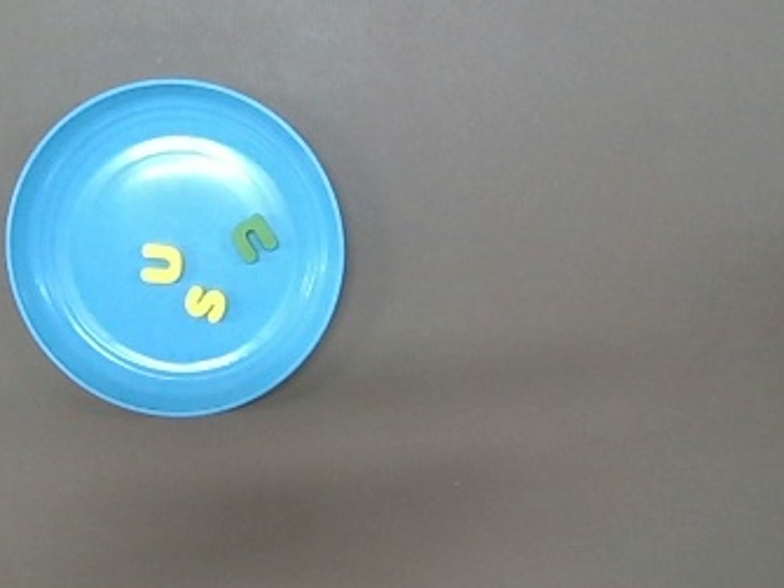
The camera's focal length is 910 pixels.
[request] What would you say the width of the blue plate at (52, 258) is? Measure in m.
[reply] 0.199 metres.
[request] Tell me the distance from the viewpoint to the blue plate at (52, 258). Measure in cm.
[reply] 54.3 centimetres.
